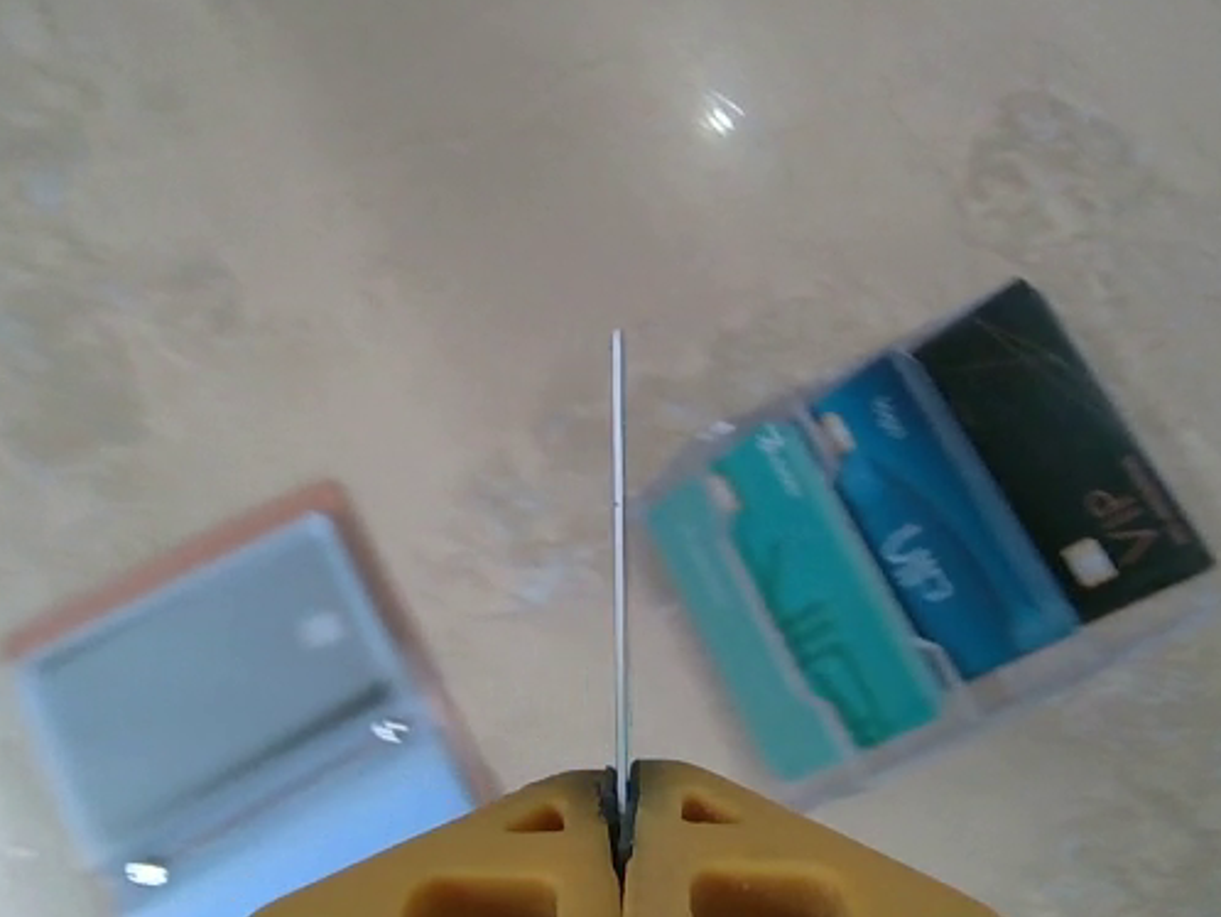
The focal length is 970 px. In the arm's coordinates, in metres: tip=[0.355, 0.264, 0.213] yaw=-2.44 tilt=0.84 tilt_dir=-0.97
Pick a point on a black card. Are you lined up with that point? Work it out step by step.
Black card: at (1099, 513)
Going straight down, the gripper lands at: (557, 829)
Gap right in the picture ≈ 0.137 m
Gap up in the picture ≈ 0.077 m
Picture right, in the arm's axes = (cos(yaw), sin(yaw)) = (cos(-2.44), sin(-2.44)) = (-0.764, -0.645)
Picture up, in the arm's axes = (-sin(yaw), cos(yaw)) = (0.645, -0.764)
Move = gap right × picture right + gap up × picture up = 0.137 × (-0.764, -0.645) + 0.077 × (0.645, -0.764) = (-0.055, -0.147) m
New position = tip + move = (0.355, 0.264) + (-0.055, -0.147) = (0.300, 0.117) m
Distance to move = √((-0.055)² + (-0.147)²) = 0.157 m
Lined up (within 0.02 m)? 0.157 ≥ 0.02, so no
